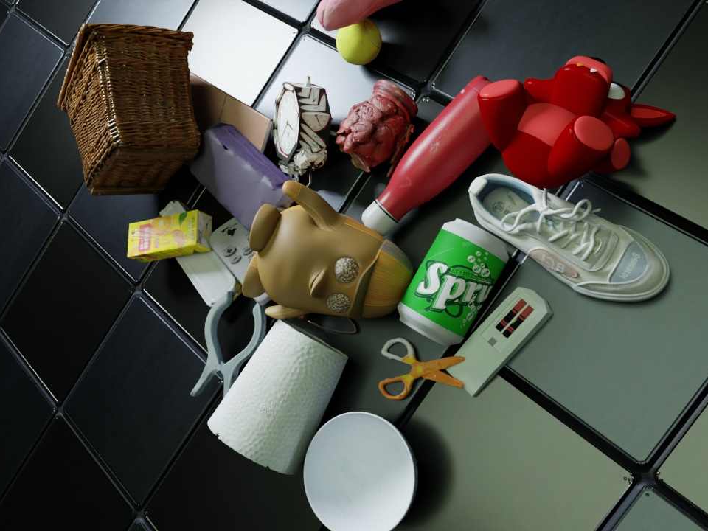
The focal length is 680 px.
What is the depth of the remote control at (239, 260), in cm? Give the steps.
Edge pixels: (213, 230), (269, 299)
True size parallel to the image plane ≈ 13.0 cm
Size in pixels = sqrt((269 - 213)^2 + (299 - 230)^2) = 89 px
Distance from the camera = focal length * true size / size in pixels = 680 * 13.0 / 89 = 99.3 cm
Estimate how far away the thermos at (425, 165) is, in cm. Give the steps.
Edge pixels: (490, 81), (361, 219)
True size parallel to the image plane ≈ 24.4 cm
Size in pixels = sqrt((490 - 361)^2 + (219 - 81)^2) = 189 px
Distance from the camera = focal length * true size / size in pixels = 680 * 24.4 / 189 = 87.8 cm
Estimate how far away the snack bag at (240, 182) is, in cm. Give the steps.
Edge pixels: (206, 129), (284, 207)
True size parallel to the image plane ≈ 16.1 cm
Size in pixels = sqrt((284 - 206)^2 + (207 - 129)^2) = 110 px
Distance from the camera = focal length * true size / size in pixels = 680 * 16.1 / 110 = 99.5 cm
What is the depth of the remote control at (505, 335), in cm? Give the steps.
Edge pixels: (539, 295), (458, 380)
True size parallel to the image plane ≈ 14.0 cm
Size in pixels = sqrt((539 - 458)^2 + (380 - 295)^2) = 117 px
Distance from the camera = focal length * true size / size in pixels = 680 * 14.0 / 117 = 81.4 cm
